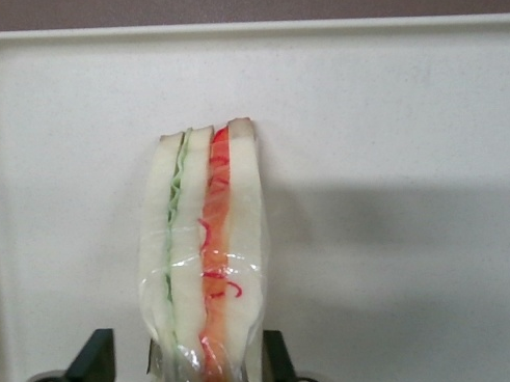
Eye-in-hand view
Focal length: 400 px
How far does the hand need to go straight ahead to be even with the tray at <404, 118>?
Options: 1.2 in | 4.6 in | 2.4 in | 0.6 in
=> 1.2 in
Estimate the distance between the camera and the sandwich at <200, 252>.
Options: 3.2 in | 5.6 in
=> 5.6 in
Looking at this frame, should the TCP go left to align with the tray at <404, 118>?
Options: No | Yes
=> No
